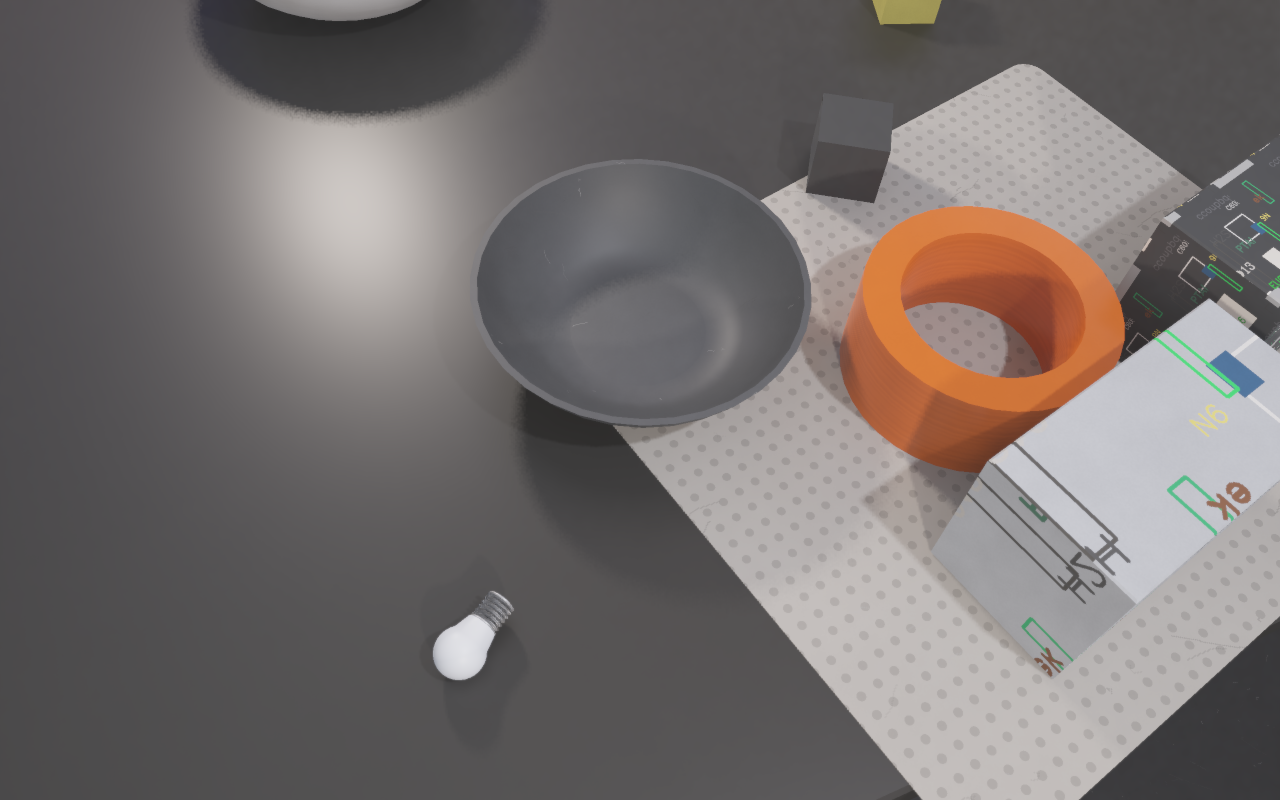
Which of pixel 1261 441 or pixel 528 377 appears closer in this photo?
pixel 1261 441

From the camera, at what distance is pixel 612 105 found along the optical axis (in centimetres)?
56.5

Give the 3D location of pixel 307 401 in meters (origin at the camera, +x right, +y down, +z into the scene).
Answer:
(-0.142, 0.001, 0.456)

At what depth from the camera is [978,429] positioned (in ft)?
1.386

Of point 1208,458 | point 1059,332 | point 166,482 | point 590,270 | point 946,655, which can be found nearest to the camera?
point 1208,458

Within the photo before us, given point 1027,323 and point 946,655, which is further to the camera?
point 1027,323

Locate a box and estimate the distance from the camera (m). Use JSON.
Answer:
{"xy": [1120, 486], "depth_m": 0.363}

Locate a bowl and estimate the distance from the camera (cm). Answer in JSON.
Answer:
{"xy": [640, 292], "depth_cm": 49.0}

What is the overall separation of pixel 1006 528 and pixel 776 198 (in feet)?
0.726

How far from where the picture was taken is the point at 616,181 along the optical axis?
491 millimetres

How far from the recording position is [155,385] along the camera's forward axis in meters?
0.457

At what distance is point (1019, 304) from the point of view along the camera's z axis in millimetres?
482

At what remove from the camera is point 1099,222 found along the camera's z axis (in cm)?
53.2

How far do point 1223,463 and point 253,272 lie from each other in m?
0.408

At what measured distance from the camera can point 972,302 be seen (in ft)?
1.630

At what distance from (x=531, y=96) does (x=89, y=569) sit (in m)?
0.315

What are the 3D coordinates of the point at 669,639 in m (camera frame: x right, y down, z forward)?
(0.011, 0.091, 0.404)

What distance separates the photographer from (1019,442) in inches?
14.59

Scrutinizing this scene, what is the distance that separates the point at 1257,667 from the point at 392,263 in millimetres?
1136
